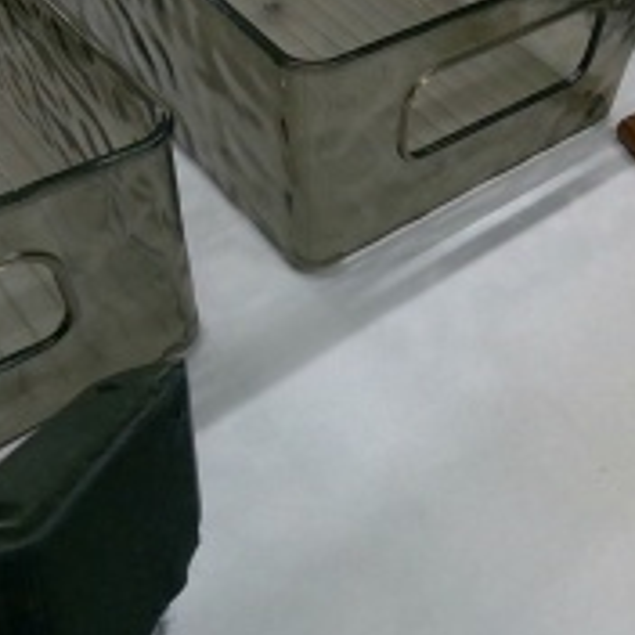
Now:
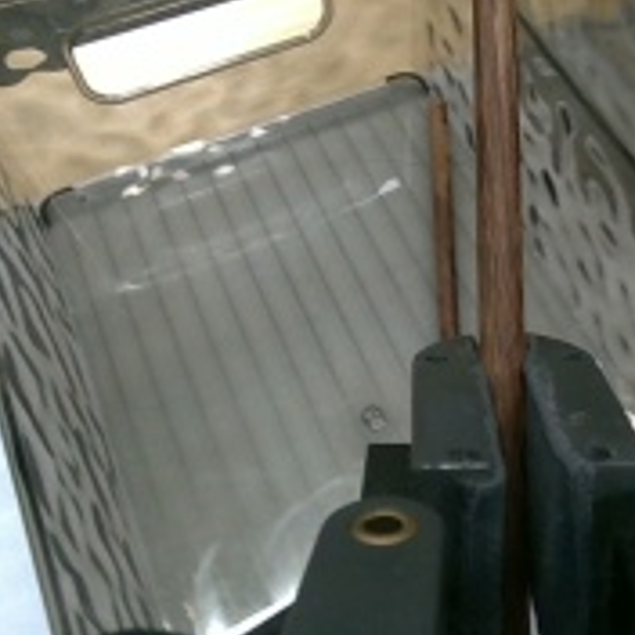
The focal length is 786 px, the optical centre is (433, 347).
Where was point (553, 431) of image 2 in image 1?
on the gripper
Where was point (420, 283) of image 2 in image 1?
out of view
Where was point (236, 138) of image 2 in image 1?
out of view
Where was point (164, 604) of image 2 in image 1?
out of view
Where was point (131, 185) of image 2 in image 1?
out of view
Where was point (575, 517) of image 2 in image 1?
on the gripper
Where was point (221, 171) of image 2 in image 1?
out of view
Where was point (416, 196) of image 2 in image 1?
out of view
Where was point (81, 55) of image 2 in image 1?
out of view
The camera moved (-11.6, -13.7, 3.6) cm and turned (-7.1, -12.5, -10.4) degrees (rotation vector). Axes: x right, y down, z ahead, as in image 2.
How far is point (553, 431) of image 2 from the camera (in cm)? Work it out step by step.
Match in image 1: it moves with the camera, so can't triangulate
Estimated depth ≈ 8.4 cm
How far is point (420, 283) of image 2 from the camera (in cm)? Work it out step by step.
Match in image 1: out of view, so can't triangulate
Estimated depth ≈ 25.8 cm
